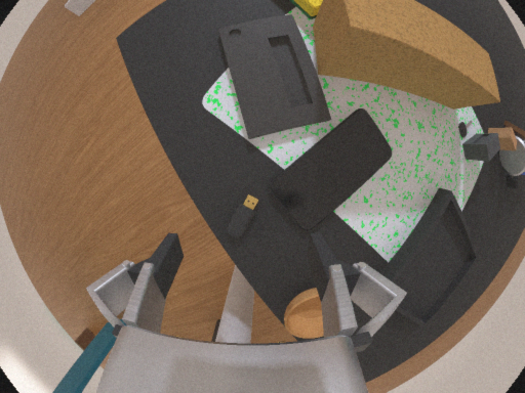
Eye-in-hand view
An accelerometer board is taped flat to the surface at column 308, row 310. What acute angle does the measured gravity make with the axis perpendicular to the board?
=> About 0°
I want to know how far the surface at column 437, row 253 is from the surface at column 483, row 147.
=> About 18 cm
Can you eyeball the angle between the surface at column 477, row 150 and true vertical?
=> About 0°
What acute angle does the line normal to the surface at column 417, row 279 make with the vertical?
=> About 0°
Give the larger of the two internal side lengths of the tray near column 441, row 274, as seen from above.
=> About 20 cm
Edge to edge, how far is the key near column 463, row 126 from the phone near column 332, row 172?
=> About 17 cm
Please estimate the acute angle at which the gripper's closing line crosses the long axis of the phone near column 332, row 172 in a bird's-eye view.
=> About 41°
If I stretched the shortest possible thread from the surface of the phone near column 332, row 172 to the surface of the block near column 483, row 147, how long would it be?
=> About 17 cm
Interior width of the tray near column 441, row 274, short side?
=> About 16 cm
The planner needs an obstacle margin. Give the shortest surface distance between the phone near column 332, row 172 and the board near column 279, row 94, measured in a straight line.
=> About 1 cm
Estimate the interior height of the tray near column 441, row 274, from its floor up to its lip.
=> About 2 cm
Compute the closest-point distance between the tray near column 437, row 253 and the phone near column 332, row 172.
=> About 11 cm
